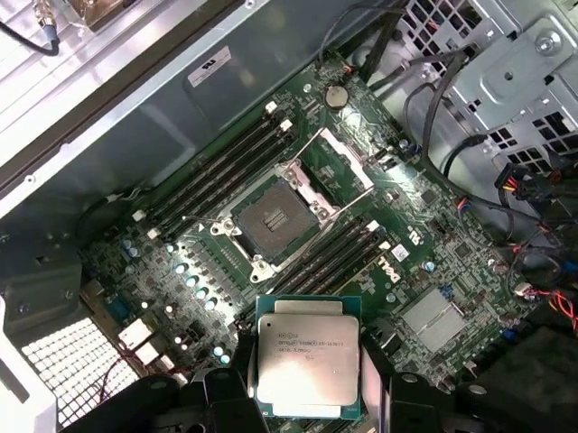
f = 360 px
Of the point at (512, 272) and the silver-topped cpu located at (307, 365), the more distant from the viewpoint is the point at (512, 272).
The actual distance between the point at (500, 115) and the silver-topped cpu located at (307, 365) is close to 21.7 cm.
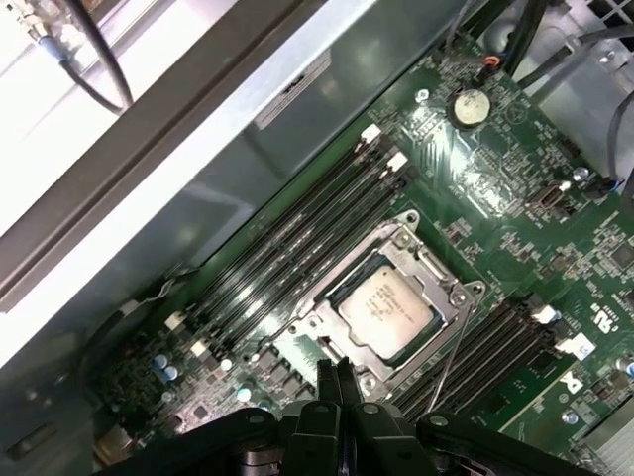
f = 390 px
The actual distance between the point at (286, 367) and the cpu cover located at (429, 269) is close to 9.9 cm.
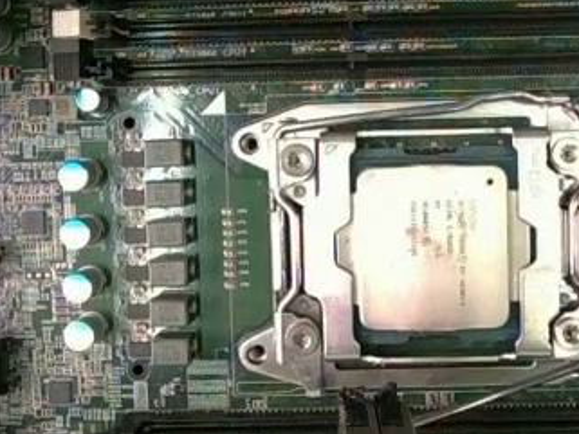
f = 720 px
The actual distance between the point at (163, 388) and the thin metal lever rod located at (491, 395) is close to 8.8 cm.
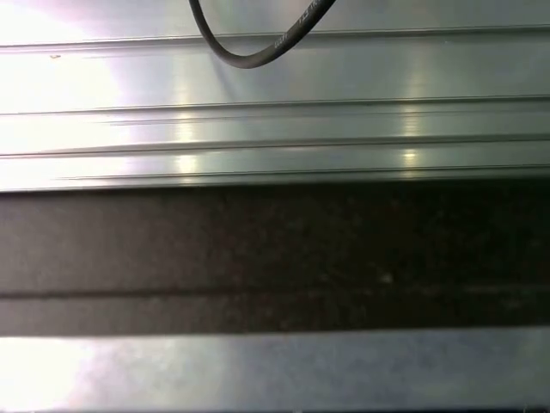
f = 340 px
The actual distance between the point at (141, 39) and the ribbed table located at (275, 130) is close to 9.6 cm.
